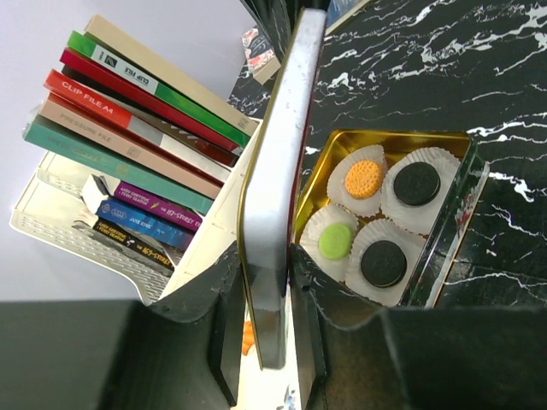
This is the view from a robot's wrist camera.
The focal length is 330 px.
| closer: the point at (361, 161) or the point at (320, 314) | point at (320, 314) |
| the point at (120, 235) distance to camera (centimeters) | 45.6 |
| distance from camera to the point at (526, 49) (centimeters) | 33.2 |
